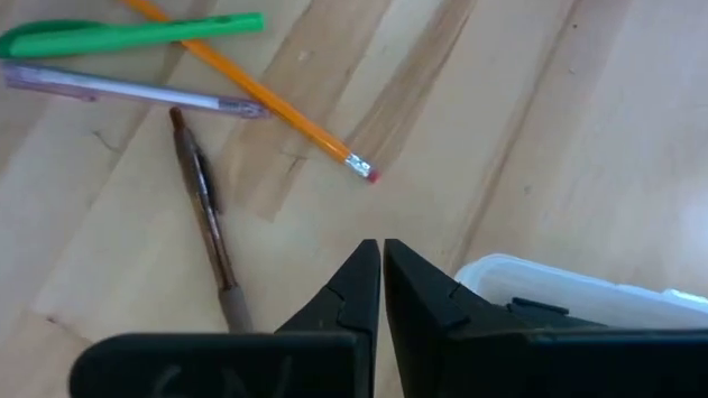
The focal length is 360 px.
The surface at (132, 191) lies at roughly 7.1 in from the camera.
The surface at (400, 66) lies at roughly 8.0 in from the camera.
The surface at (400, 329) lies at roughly 3.4 in from the camera.
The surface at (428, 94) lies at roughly 8.0 in from the camera.
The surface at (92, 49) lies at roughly 7.3 in from the camera.
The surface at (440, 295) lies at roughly 2.8 in from the camera.
